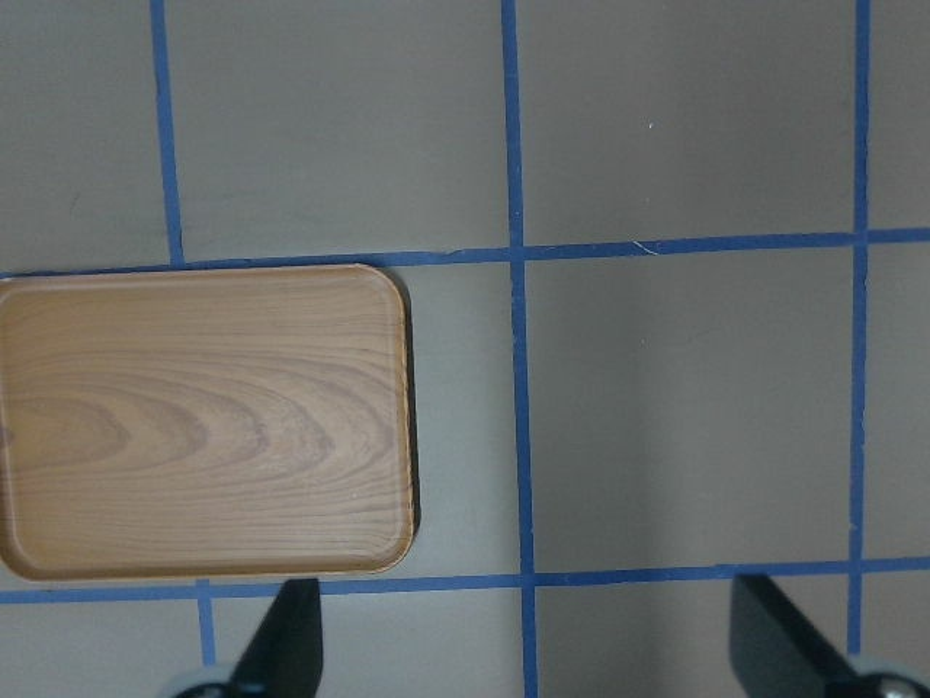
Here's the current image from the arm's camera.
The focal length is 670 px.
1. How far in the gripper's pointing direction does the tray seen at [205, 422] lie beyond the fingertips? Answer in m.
0.330
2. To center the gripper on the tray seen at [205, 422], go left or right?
left
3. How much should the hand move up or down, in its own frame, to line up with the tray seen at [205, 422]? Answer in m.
0.032 down
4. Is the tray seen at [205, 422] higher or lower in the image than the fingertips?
higher
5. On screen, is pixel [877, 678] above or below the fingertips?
below
